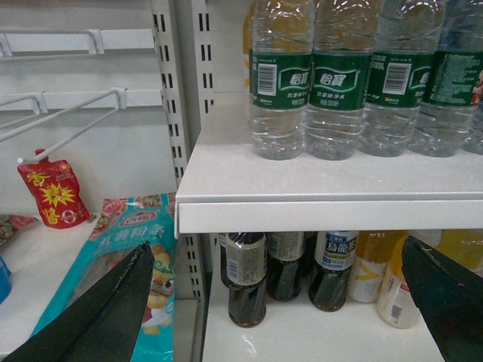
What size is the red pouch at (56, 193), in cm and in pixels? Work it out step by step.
True size: about 15.3 cm
Endpoints: (40, 160), (73, 226)
Size in the image = sqrt((73 - 40)^2 + (226 - 160)^2) = 74 px
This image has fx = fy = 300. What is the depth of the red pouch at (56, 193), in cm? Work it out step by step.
Distance from the camera = focal length * true size / size in the image = 300 * 15.3 / 74 = 62.0 cm
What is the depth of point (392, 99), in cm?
33.0
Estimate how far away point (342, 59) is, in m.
0.301
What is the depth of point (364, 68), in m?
0.307
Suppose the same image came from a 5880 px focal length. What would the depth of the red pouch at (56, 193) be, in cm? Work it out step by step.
Distance from the camera = focal length * true size / size in the image = 5880 * 15.3 / 74 = 1215.7 cm
